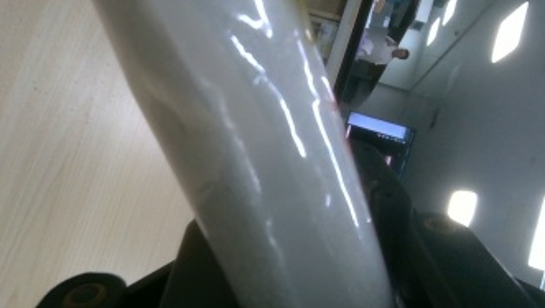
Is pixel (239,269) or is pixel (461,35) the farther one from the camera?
pixel (461,35)
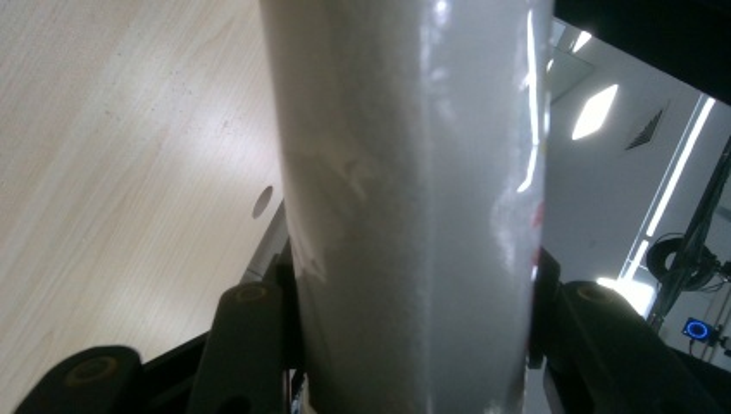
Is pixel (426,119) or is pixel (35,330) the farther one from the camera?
pixel (35,330)
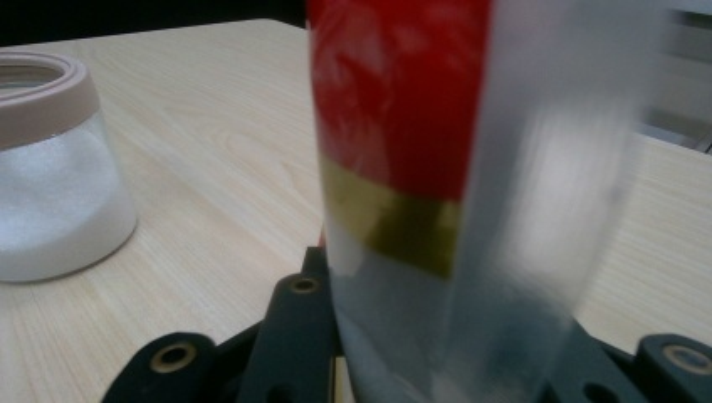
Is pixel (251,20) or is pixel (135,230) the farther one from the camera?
pixel (251,20)
